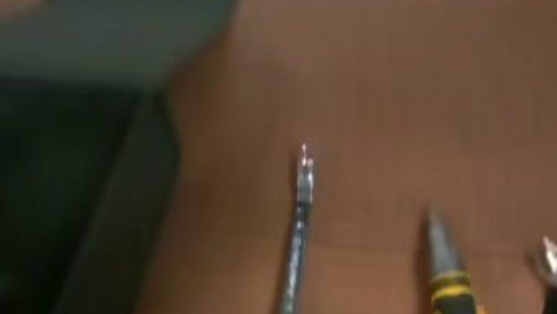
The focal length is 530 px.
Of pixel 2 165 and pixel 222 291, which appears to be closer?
pixel 222 291

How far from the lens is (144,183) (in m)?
0.33

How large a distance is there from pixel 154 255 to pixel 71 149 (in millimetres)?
114

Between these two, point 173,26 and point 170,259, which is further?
point 173,26

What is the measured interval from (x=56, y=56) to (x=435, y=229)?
28.2cm

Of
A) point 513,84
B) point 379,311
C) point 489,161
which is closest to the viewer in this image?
point 379,311

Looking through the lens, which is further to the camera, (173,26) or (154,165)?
(173,26)

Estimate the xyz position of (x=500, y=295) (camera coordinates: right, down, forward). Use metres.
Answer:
(0.134, 0.082, 0.323)

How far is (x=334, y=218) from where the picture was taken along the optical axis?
35.9 cm

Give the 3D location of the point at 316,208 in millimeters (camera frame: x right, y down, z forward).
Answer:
(26, 34, 363)

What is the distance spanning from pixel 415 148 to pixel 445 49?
0.11 m

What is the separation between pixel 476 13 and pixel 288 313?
30.8 centimetres

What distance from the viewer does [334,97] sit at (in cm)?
41.6

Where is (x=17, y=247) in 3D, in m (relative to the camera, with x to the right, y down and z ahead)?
(-0.175, 0.060, 0.360)

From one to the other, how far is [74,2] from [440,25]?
0.34 meters

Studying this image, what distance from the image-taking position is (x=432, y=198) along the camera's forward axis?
362 millimetres

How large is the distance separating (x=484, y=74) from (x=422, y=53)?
0.05 meters

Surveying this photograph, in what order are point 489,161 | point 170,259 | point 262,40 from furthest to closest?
point 262,40
point 489,161
point 170,259

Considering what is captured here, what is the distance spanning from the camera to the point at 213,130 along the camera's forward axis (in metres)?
0.41

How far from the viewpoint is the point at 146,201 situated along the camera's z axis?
334 mm

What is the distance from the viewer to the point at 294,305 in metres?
0.33

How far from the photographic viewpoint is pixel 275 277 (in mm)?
339

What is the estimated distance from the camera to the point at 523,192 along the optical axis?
36.0 centimetres
